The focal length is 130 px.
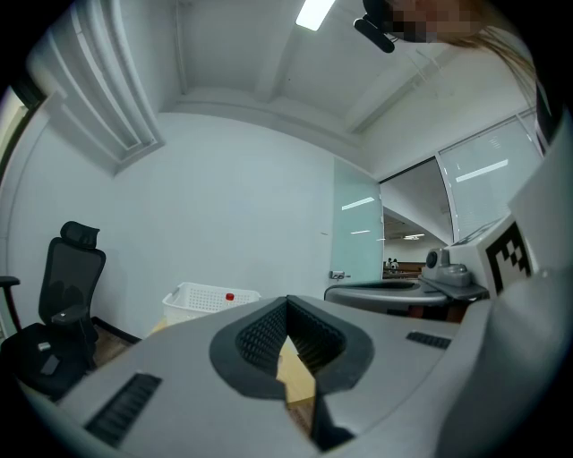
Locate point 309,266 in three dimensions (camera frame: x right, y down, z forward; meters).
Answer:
(0.223, 0.369, 1.315)

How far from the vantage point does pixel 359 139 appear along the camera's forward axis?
2.167m

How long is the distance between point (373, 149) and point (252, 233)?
2464 mm

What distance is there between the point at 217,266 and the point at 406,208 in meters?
3.775

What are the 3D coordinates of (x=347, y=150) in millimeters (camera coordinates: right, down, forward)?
(1066, -1382, 2061)

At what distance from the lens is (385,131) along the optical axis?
168.4 centimetres

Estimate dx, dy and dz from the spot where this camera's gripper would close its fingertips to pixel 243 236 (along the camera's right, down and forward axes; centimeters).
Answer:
(-38.8, 1.0, 102.8)

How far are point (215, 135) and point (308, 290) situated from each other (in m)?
1.872

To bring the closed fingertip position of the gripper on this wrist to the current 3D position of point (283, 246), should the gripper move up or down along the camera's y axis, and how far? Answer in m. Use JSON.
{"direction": "down", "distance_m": 0.107}

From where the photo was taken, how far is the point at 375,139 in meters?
1.895

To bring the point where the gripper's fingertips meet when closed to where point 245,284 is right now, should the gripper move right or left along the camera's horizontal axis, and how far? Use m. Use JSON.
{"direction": "left", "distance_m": 0.362}

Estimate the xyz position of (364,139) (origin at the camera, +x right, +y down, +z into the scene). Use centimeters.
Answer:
(149.7, -172.4, 211.5)

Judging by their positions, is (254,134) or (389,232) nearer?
(254,134)

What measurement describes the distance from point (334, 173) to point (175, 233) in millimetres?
1776

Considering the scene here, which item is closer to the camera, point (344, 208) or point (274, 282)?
point (274, 282)

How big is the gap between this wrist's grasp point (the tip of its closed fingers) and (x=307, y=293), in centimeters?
132.1

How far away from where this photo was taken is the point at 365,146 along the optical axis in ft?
6.911

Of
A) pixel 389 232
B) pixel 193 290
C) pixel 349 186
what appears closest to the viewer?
pixel 193 290

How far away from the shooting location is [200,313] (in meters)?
0.326

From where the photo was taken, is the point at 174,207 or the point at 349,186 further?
the point at 349,186

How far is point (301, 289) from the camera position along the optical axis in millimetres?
1256

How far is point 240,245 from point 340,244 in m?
1.055

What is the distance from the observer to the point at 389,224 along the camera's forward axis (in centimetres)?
360.0

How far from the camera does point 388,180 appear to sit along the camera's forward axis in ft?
5.523

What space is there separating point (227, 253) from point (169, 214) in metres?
0.621

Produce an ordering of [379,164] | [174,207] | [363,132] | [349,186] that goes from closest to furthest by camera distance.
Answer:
[174,207], [349,186], [379,164], [363,132]

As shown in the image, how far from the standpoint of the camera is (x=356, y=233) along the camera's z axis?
1.540 meters
